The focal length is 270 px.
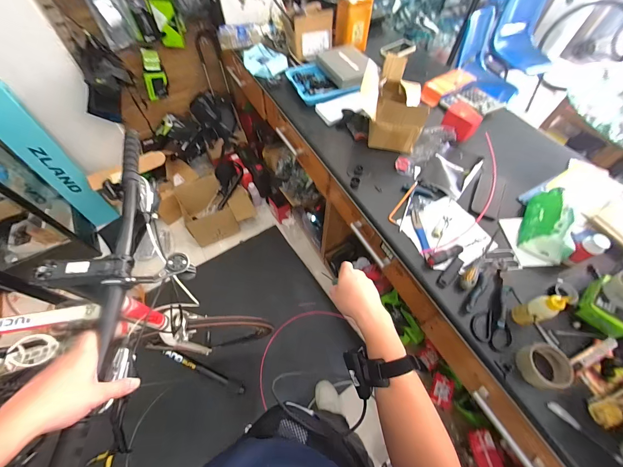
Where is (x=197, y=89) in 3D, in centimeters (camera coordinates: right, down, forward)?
(-71.1, -89.9, 169.0)

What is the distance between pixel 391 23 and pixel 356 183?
2.02 m

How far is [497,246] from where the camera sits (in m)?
0.73

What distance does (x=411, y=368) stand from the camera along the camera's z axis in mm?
386

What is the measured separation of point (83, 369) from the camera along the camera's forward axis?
1.131 ft

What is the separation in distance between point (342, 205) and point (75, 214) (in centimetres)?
162.1

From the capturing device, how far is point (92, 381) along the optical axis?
344 mm

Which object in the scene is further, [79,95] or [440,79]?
[79,95]

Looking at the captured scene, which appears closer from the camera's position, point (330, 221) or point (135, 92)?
point (330, 221)

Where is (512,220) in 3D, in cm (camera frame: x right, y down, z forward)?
(60.5, -3.9, 81.4)

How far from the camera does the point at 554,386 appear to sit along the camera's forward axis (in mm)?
551

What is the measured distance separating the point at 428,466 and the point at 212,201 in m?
1.69

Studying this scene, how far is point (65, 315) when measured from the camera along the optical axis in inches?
22.57

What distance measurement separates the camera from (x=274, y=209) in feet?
5.84

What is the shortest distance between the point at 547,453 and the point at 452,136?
864 mm

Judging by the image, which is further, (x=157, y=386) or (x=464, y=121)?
(x=157, y=386)

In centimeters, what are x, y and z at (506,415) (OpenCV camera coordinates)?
(46.4, 43.3, 64.3)

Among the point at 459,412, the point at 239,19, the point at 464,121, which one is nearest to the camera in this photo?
the point at 464,121

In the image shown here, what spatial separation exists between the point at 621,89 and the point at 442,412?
1.95 meters

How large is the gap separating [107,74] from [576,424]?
6.457 feet

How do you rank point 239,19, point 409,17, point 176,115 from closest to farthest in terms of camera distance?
point 239,19 < point 176,115 < point 409,17

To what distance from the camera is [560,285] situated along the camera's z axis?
668mm

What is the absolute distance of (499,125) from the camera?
1.31 meters
